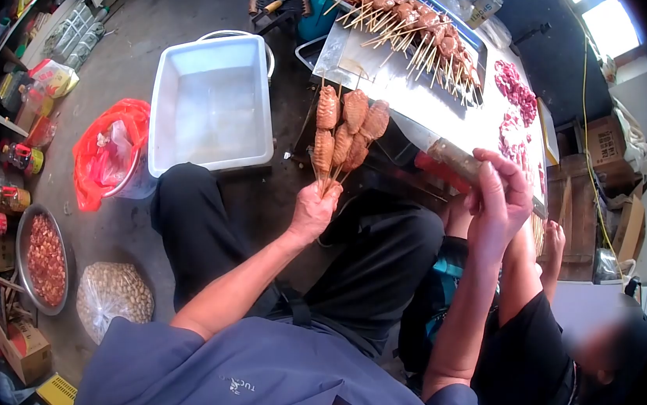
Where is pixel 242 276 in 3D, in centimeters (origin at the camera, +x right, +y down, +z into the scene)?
(-11.8, 11.0, 32.8)

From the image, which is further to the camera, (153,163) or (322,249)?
(322,249)

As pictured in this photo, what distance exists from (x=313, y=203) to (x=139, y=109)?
23.48 inches

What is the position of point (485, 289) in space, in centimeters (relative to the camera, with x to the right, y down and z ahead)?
(19.7, 10.4, 22.8)

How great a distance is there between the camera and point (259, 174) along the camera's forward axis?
0.796 metres

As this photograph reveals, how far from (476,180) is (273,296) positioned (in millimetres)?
393

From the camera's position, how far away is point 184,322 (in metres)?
0.254

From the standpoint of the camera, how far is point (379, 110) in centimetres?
37.5

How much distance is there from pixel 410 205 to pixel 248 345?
14.89 inches

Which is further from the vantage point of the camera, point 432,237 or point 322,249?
point 322,249

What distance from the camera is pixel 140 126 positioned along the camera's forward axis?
1.610ft

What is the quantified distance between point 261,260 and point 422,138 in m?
0.294

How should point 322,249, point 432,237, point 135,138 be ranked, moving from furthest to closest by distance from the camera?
point 322,249
point 135,138
point 432,237

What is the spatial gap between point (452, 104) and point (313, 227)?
1.265 ft

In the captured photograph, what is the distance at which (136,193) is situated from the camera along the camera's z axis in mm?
579

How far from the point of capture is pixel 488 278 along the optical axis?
0.729 ft

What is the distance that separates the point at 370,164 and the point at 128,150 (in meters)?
0.822

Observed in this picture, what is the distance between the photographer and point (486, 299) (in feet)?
0.758

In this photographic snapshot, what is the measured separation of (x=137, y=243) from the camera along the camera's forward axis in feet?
2.105

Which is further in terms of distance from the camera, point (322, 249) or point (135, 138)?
point (322, 249)

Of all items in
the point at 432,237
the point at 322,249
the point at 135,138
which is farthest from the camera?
the point at 322,249

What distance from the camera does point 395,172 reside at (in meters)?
0.895

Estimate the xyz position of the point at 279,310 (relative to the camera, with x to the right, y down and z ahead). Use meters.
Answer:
(-0.078, 0.198, 0.401)
